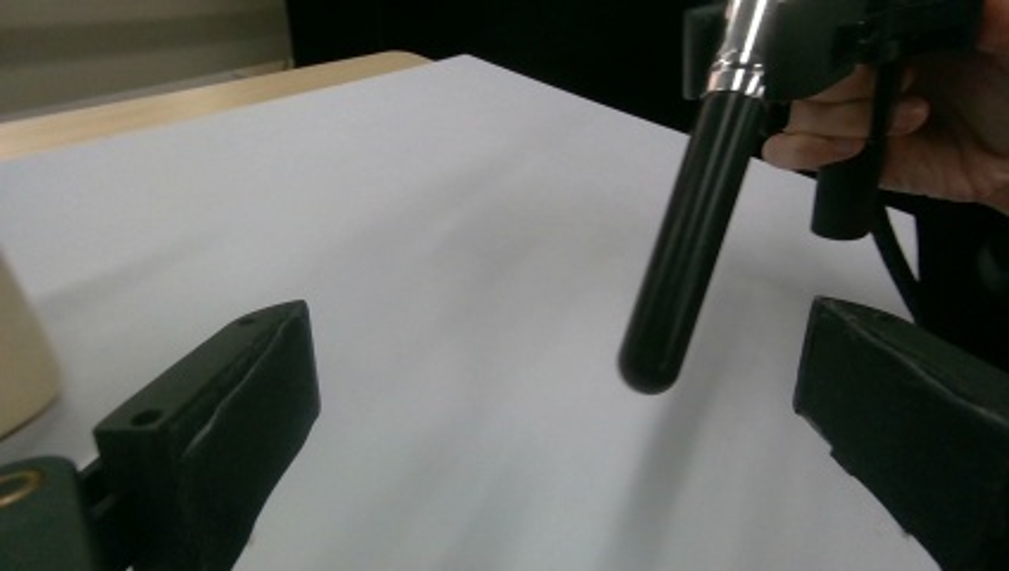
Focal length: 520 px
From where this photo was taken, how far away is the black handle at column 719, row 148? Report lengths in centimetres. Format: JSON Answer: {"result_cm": 12.7}
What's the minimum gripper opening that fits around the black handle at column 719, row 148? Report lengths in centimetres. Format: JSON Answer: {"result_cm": 1.5}
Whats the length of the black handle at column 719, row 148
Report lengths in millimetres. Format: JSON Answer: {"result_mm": 77}
